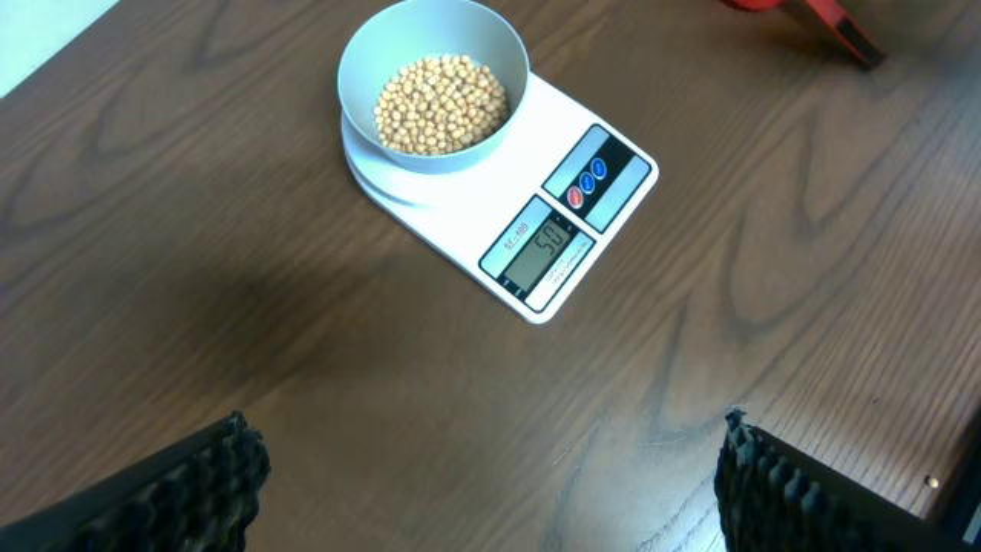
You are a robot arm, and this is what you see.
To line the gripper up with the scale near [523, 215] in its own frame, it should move 2.0 cm to the right and 4.3 cm down.
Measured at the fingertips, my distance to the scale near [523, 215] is 26.5 cm.
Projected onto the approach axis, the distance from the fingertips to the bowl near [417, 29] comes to 30.7 cm.
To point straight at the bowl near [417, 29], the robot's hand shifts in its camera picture up.
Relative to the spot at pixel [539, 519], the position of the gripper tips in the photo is higher.
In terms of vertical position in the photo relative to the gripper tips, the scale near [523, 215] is further up.
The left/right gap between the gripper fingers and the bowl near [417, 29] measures 5.2 cm to the left.
